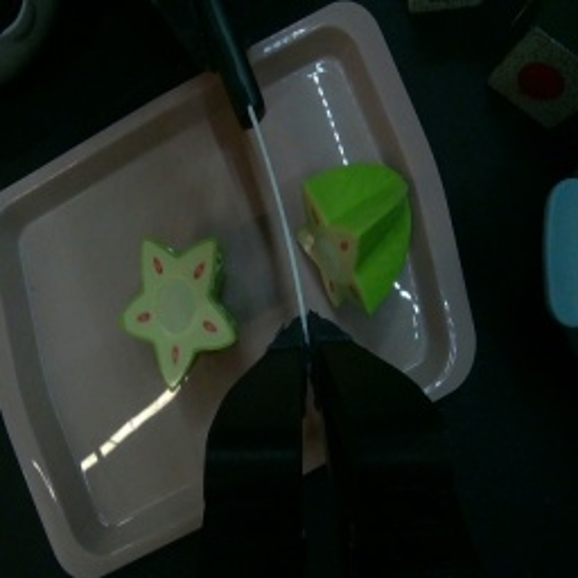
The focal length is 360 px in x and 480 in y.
What's the z-distance of the point at (217, 290) from the camera? Round it. Don't use digits.
Fifteen centimetres

What's the z-distance of the point at (527, 488) from the camera? Round it. Don't use digits.
Sixteen centimetres

What's the z-distance of the point at (258, 436) from the camera? Round it. Don't use digits.
Seven centimetres

What's the z-distance of the point at (28, 283) from the camera? Round it. Don't use digits.
Seventeen centimetres

